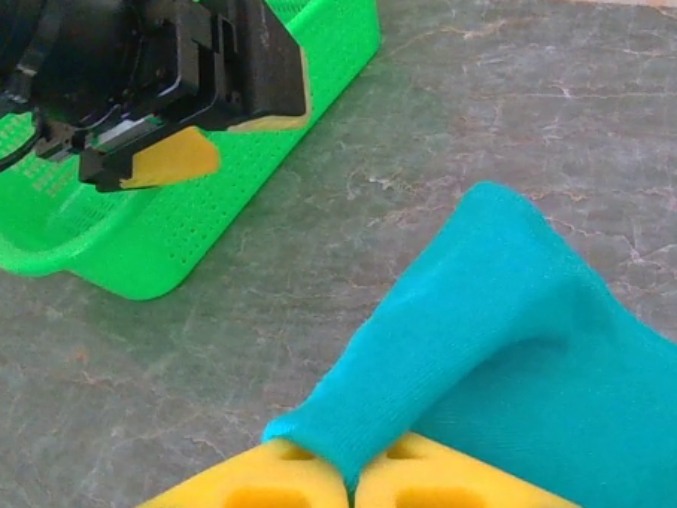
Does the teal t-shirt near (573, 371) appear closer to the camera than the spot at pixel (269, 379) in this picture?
yep
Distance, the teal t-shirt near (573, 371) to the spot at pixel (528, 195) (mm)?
244 mm
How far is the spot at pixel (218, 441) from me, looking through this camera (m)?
0.329 m
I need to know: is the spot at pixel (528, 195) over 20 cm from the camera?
yep
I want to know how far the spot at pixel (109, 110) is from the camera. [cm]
22.9 cm
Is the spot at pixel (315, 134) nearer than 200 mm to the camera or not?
nope
